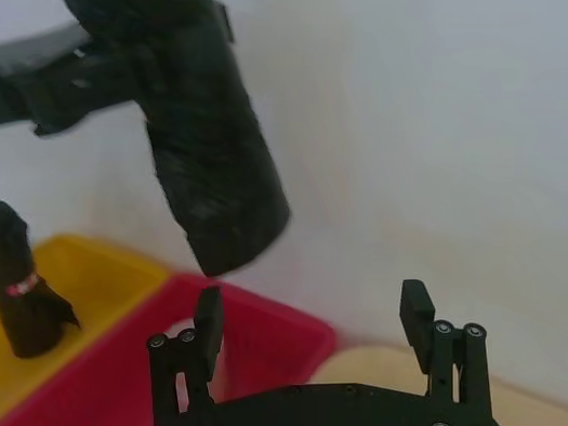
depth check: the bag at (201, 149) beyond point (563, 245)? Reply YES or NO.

NO

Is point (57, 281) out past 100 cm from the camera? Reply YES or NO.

NO

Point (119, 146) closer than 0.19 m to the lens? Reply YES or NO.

NO

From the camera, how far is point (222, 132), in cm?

18.8

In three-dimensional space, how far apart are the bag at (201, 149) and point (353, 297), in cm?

21.4

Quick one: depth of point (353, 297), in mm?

354

